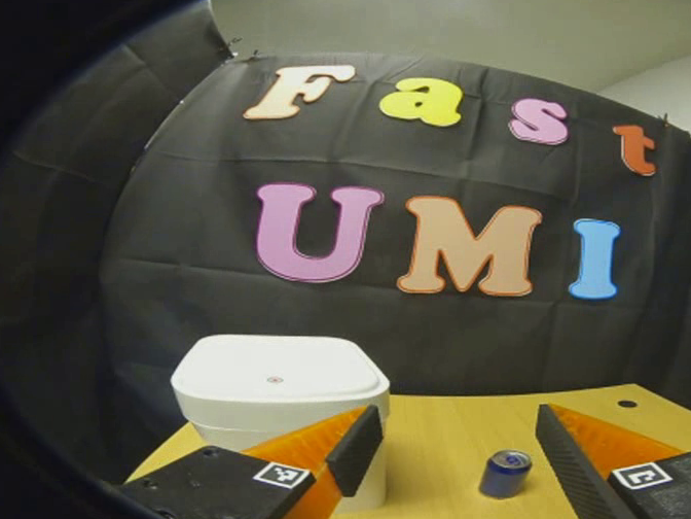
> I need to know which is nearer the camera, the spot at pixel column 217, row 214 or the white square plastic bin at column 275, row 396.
the white square plastic bin at column 275, row 396
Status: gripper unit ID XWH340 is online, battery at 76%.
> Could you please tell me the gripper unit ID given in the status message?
The gripper unit ID is XWH340.
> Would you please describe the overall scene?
A gripper with black and orange fingers reaches over a light wooden table that holds a white lidded container and a small, dark blue cylindrical item. Behind the table hangs a black cloth backdrop decorated with colourful letters spelling "Fast UMI".
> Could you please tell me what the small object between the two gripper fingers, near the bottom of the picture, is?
A small dark blue can.
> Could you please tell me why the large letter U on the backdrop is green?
The letter U is actually purple, not green.
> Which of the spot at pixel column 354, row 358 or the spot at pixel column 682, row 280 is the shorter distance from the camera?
the spot at pixel column 354, row 358
